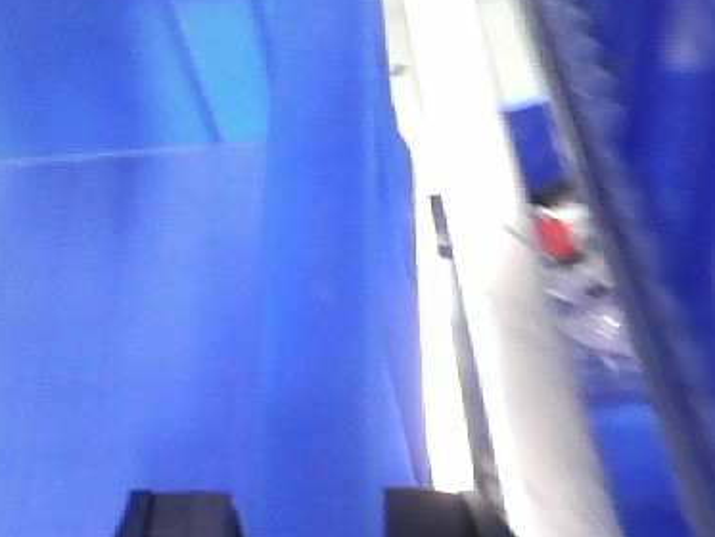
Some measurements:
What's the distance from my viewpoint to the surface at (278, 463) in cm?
10.8
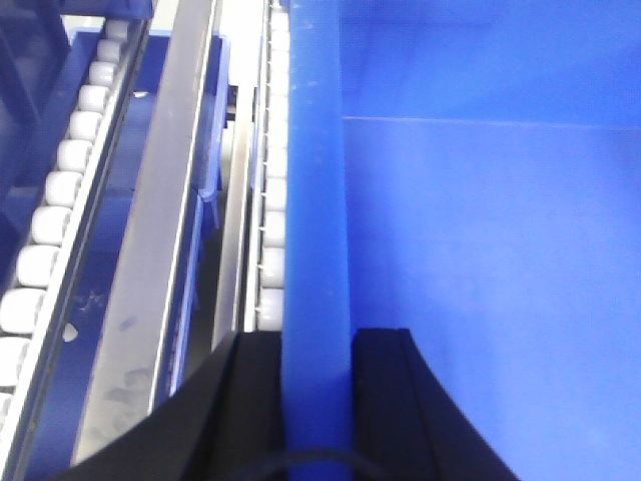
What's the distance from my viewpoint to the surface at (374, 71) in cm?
29.4
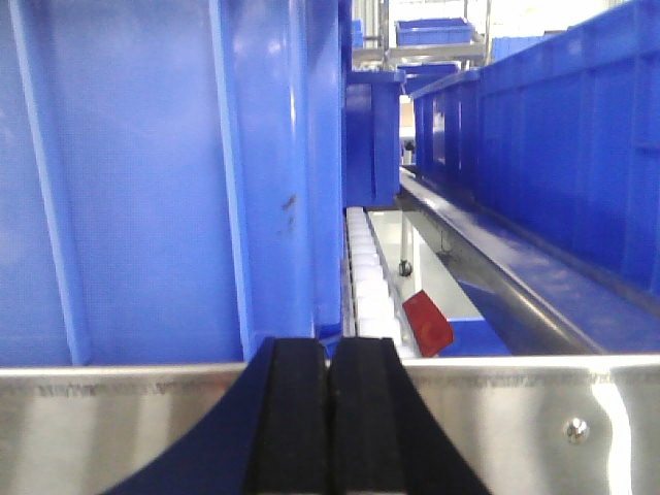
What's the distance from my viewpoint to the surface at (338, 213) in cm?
24.0
